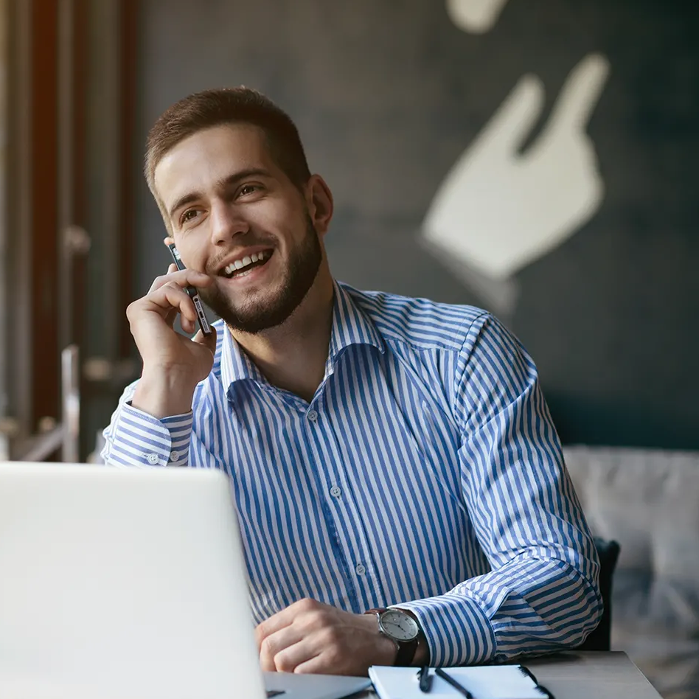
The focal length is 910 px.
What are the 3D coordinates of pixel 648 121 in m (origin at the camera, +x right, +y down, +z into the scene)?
(1.17, -0.89, 3.56)

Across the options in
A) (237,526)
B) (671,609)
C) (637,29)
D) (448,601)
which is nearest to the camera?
(237,526)

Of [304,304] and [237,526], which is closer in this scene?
[237,526]

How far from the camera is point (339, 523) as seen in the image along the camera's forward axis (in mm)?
1542

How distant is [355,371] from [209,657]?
817mm

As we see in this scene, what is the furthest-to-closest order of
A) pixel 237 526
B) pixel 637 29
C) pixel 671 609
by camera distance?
pixel 637 29, pixel 671 609, pixel 237 526

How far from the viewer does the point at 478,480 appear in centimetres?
146

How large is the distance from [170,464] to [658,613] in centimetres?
195

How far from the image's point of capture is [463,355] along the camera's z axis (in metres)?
1.55

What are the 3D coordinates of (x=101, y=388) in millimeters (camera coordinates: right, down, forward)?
(-954, 152, 3494)

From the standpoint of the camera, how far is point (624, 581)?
292 centimetres

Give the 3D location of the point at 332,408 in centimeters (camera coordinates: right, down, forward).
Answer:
(-3, 10, 160)

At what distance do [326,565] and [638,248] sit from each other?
250 centimetres

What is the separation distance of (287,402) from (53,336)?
1650 mm

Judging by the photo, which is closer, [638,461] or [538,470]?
[538,470]

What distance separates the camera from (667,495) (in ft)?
10.1

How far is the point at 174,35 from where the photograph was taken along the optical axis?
372 centimetres

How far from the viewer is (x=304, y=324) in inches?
66.9

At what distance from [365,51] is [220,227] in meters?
2.27

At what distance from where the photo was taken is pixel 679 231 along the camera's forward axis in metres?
3.58

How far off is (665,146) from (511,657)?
9.41ft

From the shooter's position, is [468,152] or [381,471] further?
[468,152]

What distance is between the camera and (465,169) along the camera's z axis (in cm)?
367
